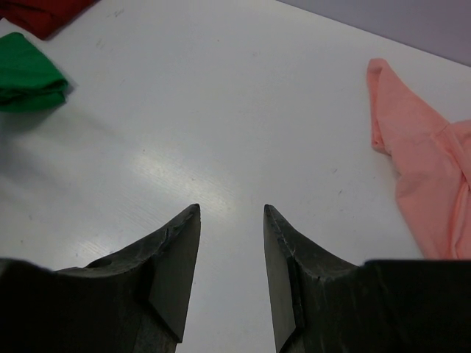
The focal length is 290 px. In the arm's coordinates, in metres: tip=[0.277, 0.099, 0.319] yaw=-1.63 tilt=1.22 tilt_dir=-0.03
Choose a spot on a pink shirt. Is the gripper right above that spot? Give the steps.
Pink shirt: pixel (423, 162)
Going straight down, the gripper lands at: (258, 256)
Gap right in the image ≈ 0.252 m
Gap up in the image ≈ 0.131 m
Image right, in the arm's axes = (cos(yaw), sin(yaw)) = (cos(-1.63), sin(-1.63)) = (-0.059, -0.998)
Image up, in the arm's axes = (-sin(yaw), cos(yaw)) = (0.998, -0.059)
Move = gap right · image right + gap up · image up = 0.252 · (-0.059, -0.998) + 0.131 · (0.998, -0.059) = (0.116, -0.259) m
Target = tip + move = (0.277, 0.099) + (0.116, -0.259) = (0.393, -0.160) m
Distance to move = √(0.116² + (-0.259)²) = 0.284 m
Lined up (within 0.02 m)? 0.284 ≥ 0.02, so no
